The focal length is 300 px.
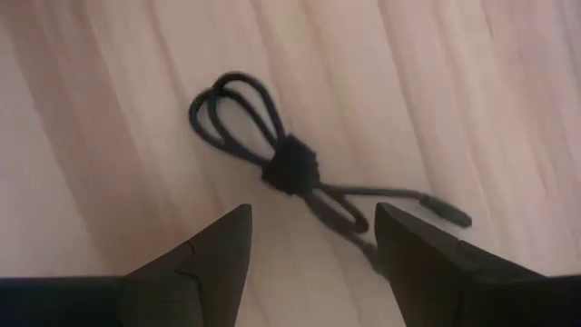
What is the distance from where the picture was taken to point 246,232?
9.1 cm

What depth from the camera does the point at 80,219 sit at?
0.110 meters

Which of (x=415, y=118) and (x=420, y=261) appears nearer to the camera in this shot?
(x=420, y=261)

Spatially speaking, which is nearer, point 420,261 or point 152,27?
point 420,261

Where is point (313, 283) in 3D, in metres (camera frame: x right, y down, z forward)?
(0.011, 0.051, 0.126)

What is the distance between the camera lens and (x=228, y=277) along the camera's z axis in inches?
2.94

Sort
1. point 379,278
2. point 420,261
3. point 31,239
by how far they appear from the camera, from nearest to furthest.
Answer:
point 420,261 → point 31,239 → point 379,278

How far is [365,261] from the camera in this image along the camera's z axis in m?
0.130

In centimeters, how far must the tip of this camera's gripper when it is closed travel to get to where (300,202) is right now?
1.7

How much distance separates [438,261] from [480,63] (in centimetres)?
11.7

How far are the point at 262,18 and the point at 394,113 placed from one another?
0.232 feet

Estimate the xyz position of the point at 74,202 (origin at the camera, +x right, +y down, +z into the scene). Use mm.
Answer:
(-81, 14, 110)

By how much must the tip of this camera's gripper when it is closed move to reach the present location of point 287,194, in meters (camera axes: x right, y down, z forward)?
(-0.011, -0.006, 0.015)

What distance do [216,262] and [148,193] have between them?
0.208ft

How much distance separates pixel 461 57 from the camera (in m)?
0.139

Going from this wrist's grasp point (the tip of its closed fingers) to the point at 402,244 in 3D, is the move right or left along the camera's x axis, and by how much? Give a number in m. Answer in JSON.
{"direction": "right", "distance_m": 0.023}

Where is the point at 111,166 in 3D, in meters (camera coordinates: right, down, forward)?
(-0.068, 0.001, 0.112)

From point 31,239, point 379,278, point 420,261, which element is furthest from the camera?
point 379,278

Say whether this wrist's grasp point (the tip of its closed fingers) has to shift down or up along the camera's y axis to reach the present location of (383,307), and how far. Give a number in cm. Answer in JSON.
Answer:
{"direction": "down", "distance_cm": 4.6}

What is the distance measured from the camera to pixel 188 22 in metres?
0.117

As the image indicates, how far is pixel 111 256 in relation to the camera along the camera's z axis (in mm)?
112

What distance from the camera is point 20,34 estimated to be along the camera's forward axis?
0.350ft

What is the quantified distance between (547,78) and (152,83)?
0.189 m

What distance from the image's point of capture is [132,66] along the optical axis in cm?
11.3

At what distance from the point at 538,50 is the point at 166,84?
17.9 centimetres

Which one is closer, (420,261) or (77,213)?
(420,261)

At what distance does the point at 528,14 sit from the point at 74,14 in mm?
205
